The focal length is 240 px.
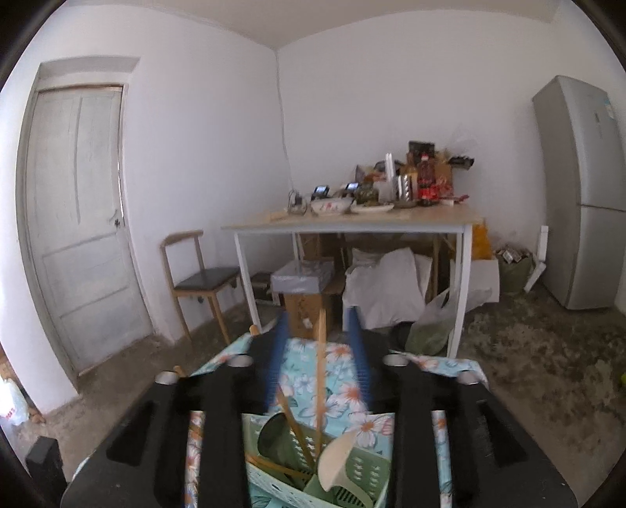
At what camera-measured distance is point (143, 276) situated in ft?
4.128

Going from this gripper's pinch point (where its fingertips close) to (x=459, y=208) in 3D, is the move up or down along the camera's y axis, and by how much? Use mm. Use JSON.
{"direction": "up", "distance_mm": 267}

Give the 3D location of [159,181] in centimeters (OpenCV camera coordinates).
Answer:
(-108.7, -51.1, 131.2)

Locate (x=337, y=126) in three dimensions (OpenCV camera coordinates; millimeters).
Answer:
(159, -1224, 2006)

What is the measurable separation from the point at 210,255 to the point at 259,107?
1536 millimetres

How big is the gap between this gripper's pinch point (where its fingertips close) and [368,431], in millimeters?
255

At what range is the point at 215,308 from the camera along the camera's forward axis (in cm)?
122.6

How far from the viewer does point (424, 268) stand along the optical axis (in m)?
1.325

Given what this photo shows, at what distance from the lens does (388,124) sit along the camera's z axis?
5.820 ft

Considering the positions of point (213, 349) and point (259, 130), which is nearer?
point (213, 349)

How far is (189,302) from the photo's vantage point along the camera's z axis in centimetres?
149.4

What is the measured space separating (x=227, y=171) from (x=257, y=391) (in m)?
2.012

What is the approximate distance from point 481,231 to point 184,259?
2.097 metres

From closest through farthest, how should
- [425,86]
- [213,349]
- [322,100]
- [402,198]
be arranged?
1. [402,198]
2. [213,349]
3. [425,86]
4. [322,100]

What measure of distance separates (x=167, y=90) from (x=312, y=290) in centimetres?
179.8

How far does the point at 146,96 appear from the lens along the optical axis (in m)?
1.076

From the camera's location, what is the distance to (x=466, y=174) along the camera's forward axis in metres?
1.564

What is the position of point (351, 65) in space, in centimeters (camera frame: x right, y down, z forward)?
(30.3, -184.8, 175.2)

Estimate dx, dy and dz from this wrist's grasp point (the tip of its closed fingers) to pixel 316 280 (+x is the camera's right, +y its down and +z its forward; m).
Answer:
(-0.020, 0.083, 1.112)

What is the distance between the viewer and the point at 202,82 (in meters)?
1.422

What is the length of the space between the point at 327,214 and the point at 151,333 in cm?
156.9

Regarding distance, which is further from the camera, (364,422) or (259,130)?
(259,130)

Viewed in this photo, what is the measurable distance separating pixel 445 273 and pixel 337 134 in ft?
5.048

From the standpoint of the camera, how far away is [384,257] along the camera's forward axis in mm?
1404

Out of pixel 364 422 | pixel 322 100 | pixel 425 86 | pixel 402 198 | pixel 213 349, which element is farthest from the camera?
pixel 322 100

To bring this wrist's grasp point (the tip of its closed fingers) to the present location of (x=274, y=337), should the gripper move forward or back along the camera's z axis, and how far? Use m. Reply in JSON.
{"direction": "back", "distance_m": 0.039}

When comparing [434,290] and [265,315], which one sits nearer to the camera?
[434,290]
